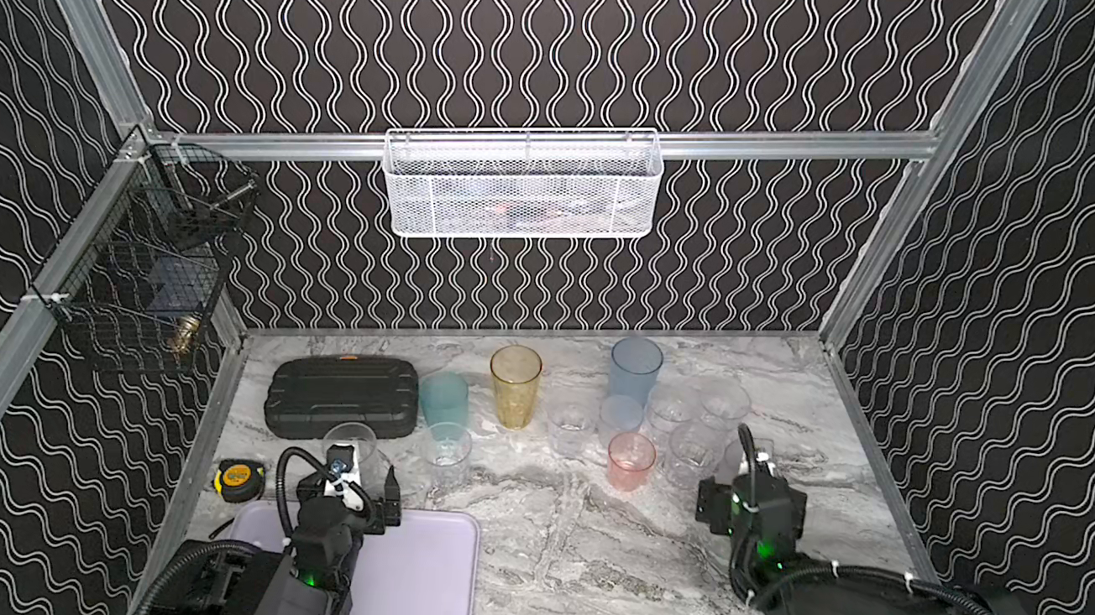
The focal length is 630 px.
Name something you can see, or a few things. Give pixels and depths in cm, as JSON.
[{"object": "clear plain glass", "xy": [573, 417], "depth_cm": 107.5}, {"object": "tall yellow plastic cup", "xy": [516, 380], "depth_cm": 97.5}, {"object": "clear glass", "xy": [725, 401], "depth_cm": 107.0}, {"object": "tall blue plastic cup", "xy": [636, 362], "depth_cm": 98.3}, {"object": "black plastic tool case", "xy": [378, 398], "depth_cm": 102.5}, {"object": "clear glass", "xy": [675, 415], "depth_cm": 108.5}]
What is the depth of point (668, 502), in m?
1.00
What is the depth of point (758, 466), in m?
0.79
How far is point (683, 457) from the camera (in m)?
1.04
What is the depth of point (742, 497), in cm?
72.3
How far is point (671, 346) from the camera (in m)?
1.21
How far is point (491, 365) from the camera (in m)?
1.00
